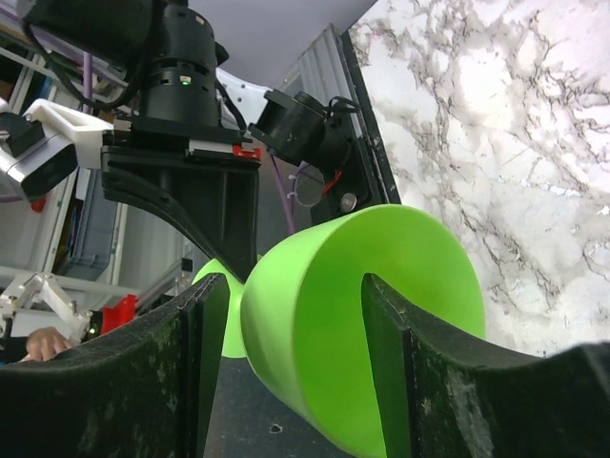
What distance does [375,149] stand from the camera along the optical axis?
1.742ft

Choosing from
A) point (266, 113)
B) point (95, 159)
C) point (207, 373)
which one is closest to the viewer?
point (207, 373)

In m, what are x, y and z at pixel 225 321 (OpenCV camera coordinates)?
(-0.031, 0.034, 0.141)

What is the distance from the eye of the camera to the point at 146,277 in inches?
90.87

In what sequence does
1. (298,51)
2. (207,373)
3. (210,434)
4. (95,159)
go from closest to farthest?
(207,373) < (95,159) < (210,434) < (298,51)

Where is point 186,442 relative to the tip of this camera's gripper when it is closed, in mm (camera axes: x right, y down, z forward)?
(-26, 35, -53)

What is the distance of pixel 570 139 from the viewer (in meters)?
0.345

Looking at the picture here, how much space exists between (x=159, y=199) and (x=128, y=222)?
2.377 metres

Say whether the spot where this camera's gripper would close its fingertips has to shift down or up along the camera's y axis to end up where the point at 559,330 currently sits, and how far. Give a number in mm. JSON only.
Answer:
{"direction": "down", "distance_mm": 64}

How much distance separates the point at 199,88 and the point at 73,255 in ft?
6.428

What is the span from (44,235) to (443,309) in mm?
2304

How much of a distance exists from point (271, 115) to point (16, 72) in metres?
2.493

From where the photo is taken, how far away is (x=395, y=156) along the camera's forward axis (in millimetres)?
499

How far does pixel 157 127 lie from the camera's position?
23.2cm

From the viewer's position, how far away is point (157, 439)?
79 mm

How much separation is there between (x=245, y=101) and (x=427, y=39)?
266mm

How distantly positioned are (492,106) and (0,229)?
2403 mm

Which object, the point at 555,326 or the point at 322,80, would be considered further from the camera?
the point at 322,80

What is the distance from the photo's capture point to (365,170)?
0.528 metres

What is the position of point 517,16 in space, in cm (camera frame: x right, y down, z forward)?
(23.8, -24.4, 41.9)

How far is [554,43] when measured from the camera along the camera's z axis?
0.380m

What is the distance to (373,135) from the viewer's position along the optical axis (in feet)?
1.773

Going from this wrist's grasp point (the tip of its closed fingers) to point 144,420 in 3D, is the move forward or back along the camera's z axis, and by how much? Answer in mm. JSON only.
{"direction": "back", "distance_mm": 76}

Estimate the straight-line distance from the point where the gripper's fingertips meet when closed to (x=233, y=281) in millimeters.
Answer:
124

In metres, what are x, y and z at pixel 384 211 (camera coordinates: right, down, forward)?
(0.033, -0.009, 0.163)

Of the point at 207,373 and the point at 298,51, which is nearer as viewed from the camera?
the point at 207,373

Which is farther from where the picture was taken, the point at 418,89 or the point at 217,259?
the point at 418,89
